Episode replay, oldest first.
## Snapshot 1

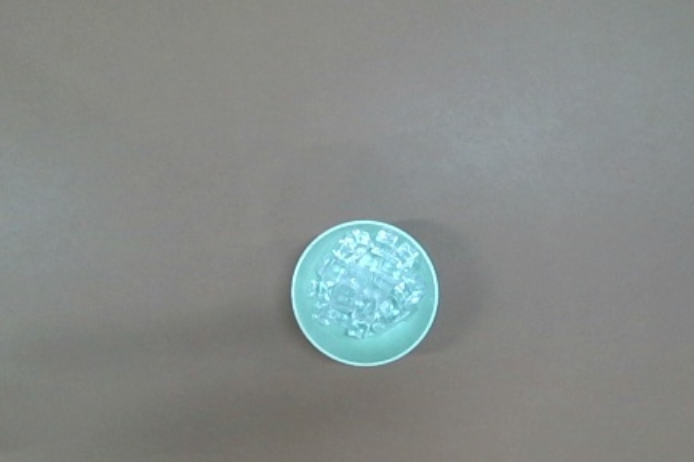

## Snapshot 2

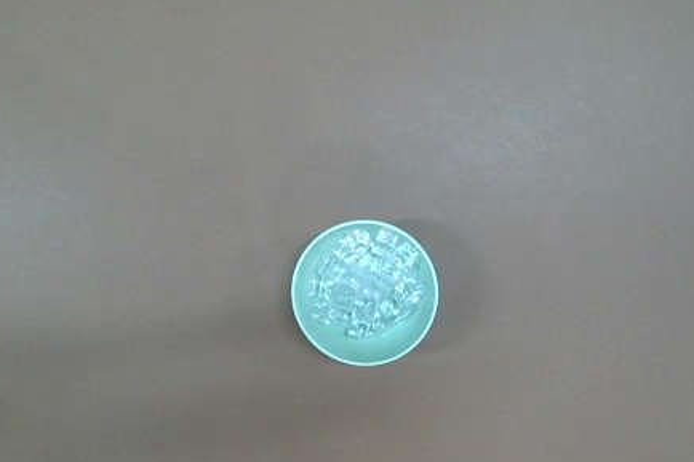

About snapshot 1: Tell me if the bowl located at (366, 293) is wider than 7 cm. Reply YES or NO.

YES.

